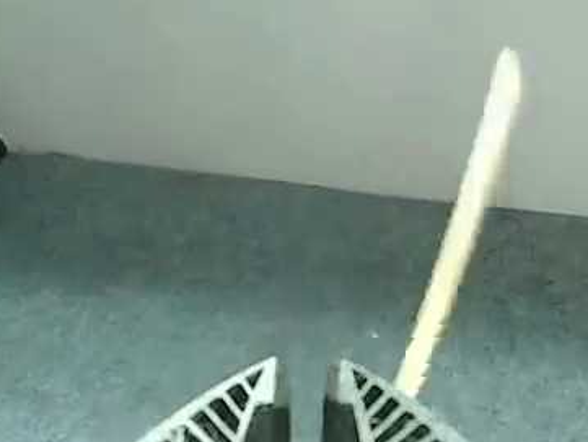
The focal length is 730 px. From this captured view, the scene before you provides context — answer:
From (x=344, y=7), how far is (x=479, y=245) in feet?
0.549

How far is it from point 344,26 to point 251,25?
6.6cm

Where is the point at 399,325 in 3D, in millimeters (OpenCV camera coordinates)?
(64, 63, 439)

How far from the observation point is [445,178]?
484 millimetres

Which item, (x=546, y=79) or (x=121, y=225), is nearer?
(x=546, y=79)

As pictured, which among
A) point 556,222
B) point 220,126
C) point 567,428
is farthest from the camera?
point 220,126

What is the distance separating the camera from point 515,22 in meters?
0.376

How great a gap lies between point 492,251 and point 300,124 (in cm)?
16.1

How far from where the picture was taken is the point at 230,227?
56.5cm

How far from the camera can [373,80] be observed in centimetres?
44.9

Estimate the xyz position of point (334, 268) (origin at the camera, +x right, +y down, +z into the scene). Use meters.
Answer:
(0.027, 0.032, 0.492)

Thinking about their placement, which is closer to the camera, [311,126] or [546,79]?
[546,79]

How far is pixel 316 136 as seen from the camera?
1.690ft

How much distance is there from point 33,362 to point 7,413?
40 millimetres

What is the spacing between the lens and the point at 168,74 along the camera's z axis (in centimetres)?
54.1

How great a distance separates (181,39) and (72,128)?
19.9cm

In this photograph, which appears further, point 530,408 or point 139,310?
point 139,310

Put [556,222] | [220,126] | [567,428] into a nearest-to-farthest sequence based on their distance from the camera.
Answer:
1. [567,428]
2. [556,222]
3. [220,126]

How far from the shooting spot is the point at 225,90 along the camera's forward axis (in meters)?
0.525

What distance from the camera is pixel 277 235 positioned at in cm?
53.7

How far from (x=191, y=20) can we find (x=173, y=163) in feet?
0.557

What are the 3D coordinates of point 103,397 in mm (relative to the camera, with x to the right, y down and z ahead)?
(-125, 116, 494)

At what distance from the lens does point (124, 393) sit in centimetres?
48.8
